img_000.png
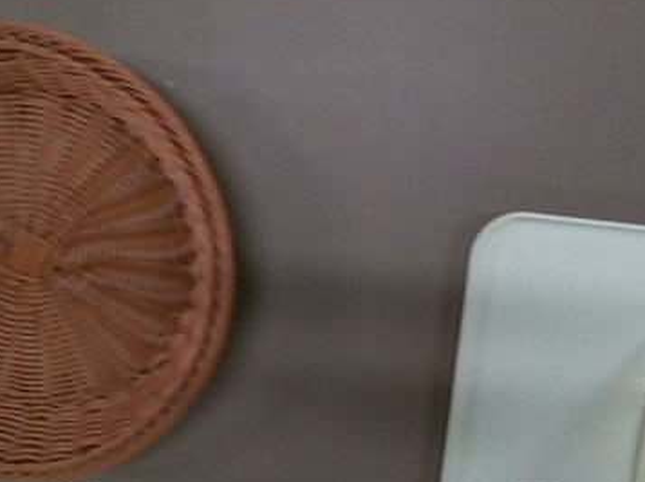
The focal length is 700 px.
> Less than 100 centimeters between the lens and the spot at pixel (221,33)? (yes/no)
yes
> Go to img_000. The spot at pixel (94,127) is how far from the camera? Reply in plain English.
Seen from the camera, the spot at pixel (94,127) lies at a depth of 47.3 centimeters.
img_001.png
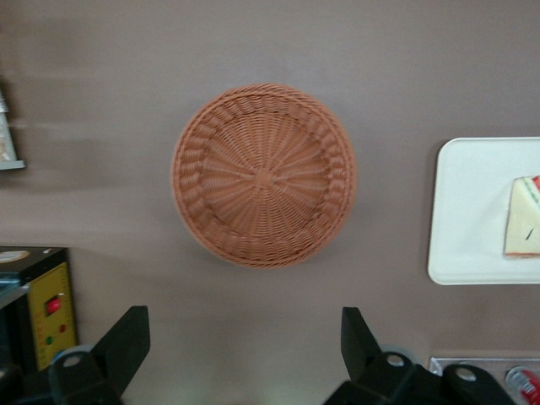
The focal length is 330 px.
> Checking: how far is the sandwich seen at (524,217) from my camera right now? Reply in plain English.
The sandwich seen at (524,217) appears at a camera distance of 54.7 centimeters.
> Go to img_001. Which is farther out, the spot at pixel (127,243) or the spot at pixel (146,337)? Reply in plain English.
Of the spot at pixel (127,243) and the spot at pixel (146,337), the one with the larger depth is the spot at pixel (127,243).
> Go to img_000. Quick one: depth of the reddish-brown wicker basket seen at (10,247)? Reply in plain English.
The depth of the reddish-brown wicker basket seen at (10,247) is 49.0 centimeters.
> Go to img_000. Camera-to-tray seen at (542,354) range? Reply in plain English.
The distance from the camera to the tray seen at (542,354) comes out to 47.6 centimeters.
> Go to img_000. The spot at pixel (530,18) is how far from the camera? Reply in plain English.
The range from the camera to the spot at pixel (530,18) is 45.3 centimeters.
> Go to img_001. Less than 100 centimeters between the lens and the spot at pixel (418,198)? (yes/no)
yes
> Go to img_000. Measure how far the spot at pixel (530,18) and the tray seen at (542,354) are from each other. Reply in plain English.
The spot at pixel (530,18) and the tray seen at (542,354) sit about 22.5 centimeters from each other.
